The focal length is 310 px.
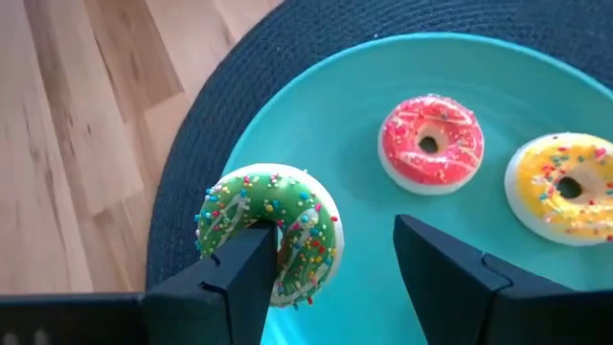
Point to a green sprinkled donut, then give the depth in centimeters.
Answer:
[306, 216], 9.7 centimeters

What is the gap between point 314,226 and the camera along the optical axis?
97 millimetres

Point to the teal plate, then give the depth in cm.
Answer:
(365, 86), 16.8 cm

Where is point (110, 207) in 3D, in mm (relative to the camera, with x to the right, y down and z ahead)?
(-121, 20, 185)

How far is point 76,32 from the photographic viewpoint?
0.764 ft

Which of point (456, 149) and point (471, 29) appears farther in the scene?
point (471, 29)

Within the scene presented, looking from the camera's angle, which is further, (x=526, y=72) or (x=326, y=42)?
(x=326, y=42)

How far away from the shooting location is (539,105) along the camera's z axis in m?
0.157

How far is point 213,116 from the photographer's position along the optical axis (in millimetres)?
192

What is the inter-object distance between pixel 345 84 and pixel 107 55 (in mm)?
178

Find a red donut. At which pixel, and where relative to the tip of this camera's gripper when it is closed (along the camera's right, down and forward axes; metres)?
[432,144], offset (0.051, -0.034, 0.051)

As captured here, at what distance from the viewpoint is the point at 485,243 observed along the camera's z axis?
14.8 centimetres

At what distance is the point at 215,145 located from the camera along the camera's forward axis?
0.610 feet

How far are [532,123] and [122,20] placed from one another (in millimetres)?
280

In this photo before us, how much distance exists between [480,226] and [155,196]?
17.8cm

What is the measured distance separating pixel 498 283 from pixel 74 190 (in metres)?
0.227

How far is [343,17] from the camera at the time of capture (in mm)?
203

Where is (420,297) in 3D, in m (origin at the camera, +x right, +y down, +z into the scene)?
(0.030, 0.035, 0.087)

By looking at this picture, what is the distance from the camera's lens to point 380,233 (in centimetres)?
15.6

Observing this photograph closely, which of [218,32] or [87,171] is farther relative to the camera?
[218,32]

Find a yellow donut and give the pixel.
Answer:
[568, 187]
